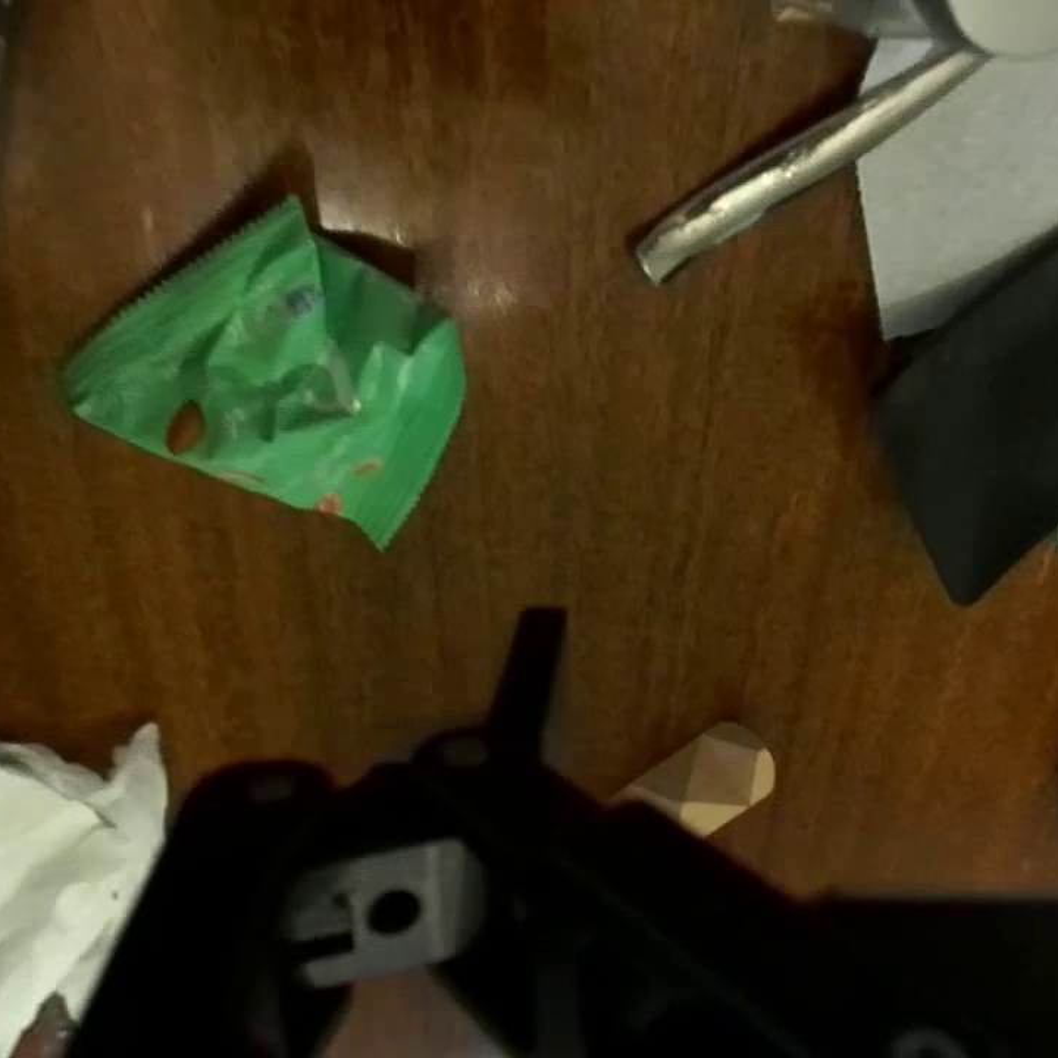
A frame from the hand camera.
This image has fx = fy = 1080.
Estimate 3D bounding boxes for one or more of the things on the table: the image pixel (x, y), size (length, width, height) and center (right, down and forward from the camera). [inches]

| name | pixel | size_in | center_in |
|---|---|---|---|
| green snack packet | [278, 363] | [3.6, 2.9, 1.6] | [-2.3, -1.6, 11.2] |

